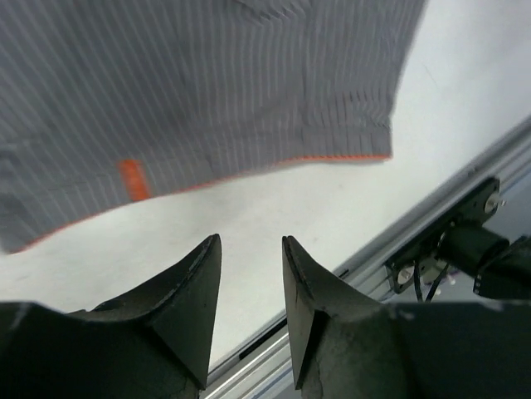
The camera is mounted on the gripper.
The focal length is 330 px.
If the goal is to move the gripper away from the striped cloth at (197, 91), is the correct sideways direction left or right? right
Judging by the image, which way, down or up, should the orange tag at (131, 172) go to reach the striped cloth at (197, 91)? up
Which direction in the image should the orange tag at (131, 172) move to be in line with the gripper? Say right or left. right
